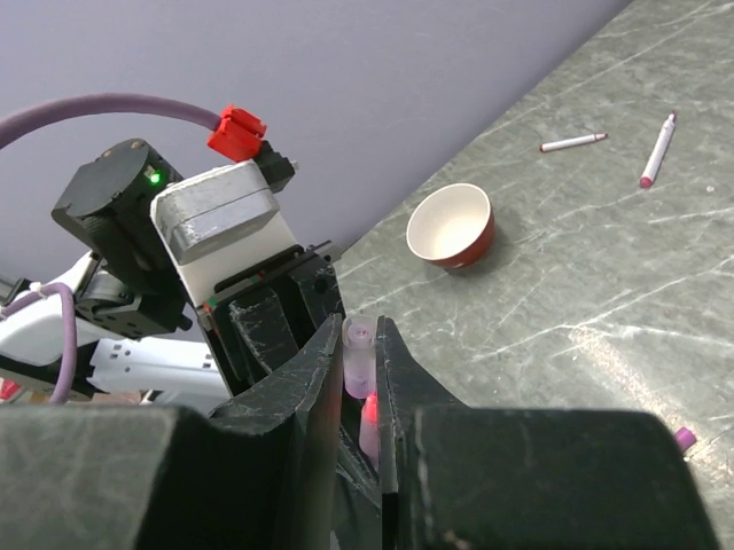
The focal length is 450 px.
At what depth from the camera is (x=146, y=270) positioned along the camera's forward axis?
27.1cm

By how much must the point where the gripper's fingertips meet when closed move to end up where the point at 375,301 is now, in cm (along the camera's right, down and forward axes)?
(0.6, 2.4, 50.7)

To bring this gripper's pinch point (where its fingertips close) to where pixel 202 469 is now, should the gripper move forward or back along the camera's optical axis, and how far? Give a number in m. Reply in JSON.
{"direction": "back", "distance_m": 0.109}

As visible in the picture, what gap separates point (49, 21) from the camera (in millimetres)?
477

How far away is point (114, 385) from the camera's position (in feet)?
1.58

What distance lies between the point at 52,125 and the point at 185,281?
48.0 centimetres

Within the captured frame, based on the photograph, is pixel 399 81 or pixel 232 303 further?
pixel 399 81

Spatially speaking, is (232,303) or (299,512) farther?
(232,303)

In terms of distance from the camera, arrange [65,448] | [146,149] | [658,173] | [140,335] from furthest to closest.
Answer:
[658,173] → [140,335] → [146,149] → [65,448]

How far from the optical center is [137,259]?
25.8 centimetres

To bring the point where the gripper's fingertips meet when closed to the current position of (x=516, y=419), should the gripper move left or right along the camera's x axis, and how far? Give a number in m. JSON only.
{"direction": "right", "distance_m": 0.016}

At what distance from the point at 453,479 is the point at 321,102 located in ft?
2.16

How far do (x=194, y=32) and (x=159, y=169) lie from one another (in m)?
0.38

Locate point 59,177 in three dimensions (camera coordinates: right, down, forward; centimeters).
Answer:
(-40.3, -12.2, 56.8)

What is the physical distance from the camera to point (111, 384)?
18.85 inches

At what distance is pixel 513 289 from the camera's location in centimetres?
54.1

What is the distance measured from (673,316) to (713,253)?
0.08m

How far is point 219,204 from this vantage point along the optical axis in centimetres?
17.3

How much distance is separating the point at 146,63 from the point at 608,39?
64.4 cm

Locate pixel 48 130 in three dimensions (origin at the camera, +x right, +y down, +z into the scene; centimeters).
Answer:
(-39.1, -17.1, 53.4)

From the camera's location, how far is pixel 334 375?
11.2 centimetres

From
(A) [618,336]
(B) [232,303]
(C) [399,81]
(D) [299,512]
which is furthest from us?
(C) [399,81]

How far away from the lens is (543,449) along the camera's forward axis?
3.3cm

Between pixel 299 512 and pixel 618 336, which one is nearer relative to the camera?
pixel 299 512

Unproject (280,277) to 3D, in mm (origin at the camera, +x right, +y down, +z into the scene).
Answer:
(-46, 3, 217)

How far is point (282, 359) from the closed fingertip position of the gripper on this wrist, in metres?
0.08

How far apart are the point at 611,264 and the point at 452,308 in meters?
0.19
